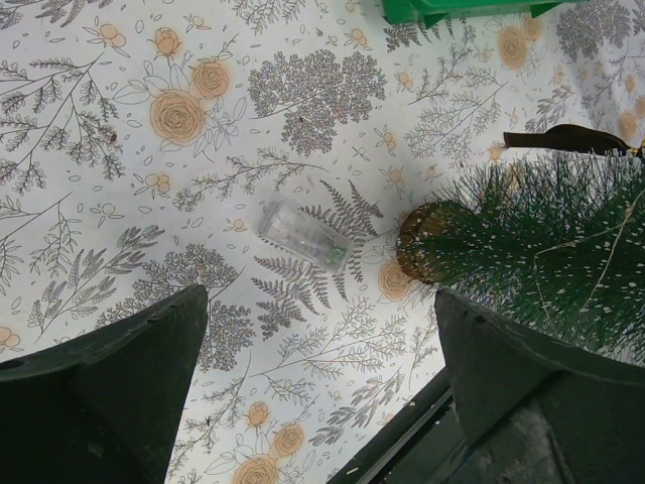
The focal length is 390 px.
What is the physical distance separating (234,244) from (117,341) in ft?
0.76

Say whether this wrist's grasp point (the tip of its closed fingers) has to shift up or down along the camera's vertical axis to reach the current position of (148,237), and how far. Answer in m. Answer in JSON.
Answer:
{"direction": "up", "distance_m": 0.025}

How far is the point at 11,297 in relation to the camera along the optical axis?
0.26 metres

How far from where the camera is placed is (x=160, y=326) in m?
0.11

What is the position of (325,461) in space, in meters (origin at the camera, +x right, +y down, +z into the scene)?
(0.001, 0.198, 0.358)

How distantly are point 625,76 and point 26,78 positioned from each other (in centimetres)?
65.5

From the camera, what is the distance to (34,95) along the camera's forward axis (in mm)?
261

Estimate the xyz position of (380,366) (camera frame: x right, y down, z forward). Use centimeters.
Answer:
(5.4, 11.6, 37.7)

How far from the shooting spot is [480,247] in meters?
0.24

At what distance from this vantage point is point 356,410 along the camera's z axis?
36.9cm

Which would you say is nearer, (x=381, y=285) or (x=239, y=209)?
(x=239, y=209)

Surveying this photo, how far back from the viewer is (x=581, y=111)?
1.571 feet

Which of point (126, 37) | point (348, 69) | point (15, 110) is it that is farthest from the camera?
point (348, 69)

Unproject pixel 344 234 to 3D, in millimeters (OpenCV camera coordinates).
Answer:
(18, -10, 357)

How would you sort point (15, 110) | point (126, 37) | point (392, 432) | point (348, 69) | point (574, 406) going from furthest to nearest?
point (392, 432), point (348, 69), point (126, 37), point (15, 110), point (574, 406)

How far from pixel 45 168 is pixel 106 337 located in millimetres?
233

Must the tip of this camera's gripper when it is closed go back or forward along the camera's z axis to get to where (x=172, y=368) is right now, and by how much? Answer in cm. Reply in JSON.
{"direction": "back", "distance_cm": 3.3}

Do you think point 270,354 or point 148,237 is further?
point 270,354

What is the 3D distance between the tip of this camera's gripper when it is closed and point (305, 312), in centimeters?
20.0

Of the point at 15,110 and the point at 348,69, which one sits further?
the point at 348,69

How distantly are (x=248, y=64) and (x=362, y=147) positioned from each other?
0.12 metres

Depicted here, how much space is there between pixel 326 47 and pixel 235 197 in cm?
15.5

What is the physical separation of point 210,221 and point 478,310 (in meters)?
0.24

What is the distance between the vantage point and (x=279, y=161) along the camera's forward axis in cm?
33.0

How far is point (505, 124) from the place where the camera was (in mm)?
430

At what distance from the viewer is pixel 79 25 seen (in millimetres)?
270

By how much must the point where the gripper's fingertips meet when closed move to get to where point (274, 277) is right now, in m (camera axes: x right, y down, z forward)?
(-0.040, 0.008, 0.183)
